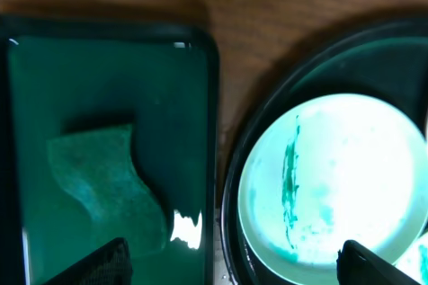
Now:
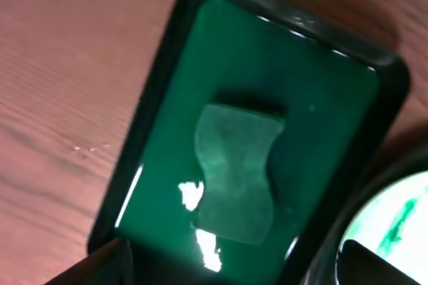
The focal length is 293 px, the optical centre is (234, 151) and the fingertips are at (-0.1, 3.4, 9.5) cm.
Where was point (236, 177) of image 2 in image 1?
[107, 195]
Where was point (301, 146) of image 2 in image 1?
[166, 141]
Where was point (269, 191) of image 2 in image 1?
[151, 195]
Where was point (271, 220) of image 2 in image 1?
[164, 222]
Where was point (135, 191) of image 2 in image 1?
[31, 253]
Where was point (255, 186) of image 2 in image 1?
[133, 196]
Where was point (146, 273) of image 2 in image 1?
out of view
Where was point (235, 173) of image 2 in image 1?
[104, 192]
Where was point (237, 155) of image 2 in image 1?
[98, 175]
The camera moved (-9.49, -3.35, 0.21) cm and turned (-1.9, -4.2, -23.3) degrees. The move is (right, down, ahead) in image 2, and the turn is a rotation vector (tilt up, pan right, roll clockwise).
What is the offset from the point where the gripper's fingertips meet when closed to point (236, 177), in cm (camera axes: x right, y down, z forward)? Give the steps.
In image 1: (107, 195)
Lens distortion: small
Corrected for the turn = (107, 195) rotated by (1.9, 4.2, 23.3) degrees = (127, 136)
Parallax in x = 127 − 236 = -109 px
Pixels from centre = 127 − 234 = -107 px
Depth = (focal length × move right − pixels from centre × move ahead) / parallax = (293 × (-9.49) − (-107) × 0.21) / (-109) = (-2780.57 − (-22.47)) / (-109) = -2758.1 / (-109) = 25.3 cm
Right of the camera = (x − centre x) × depth / focal length = (236 − 234) × 25.3 / 293 = 0.2 cm
Down from the camera = (y − centre y) × depth / focal length = (177 − 151) × 25.3 / 293 = 2.2 cm
Offset = (right, down, depth) − fingertips = (0.2, 2.2, 25.3) − (-0.1, 3.4, 9.5) = (0.3, -1.2, 15.8) cm
Between the fingers? no
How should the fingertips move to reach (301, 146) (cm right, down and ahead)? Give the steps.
In image 1: (166, 141)
Lens distortion: small
Corrected for the turn = (166, 141) rotated by (1.9, 4.2, 23.3) degrees = (199, 110)
Parallax in x = 199 − 301 = -102 px
Pixels from centre = 199 − 234 = -35 px
Depth = (focal length × move right − pixels from centre × move ahead) / parallax = (293 × (-9.49) − (-35) × 0.21) / (-102) = (-2780.57 − (-7.35)) / (-102) = -2773.22 / (-102) = 27.2 cm
Right of the camera = (x − centre x) × depth / focal length = (301 − 234) × 27.2 / 293 = 6.2 cm
Down from the camera = (y − centre y) × depth / focal length = (146 − 151) × 27.2 / 293 = -0.5 cm
Offset = (right, down, depth) − fingertips = (6.2, -0.5, 27.2) − (-0.1, 3.4, 9.5) = (6.3, -3.9, 17.7) cm
Between the fingers? no
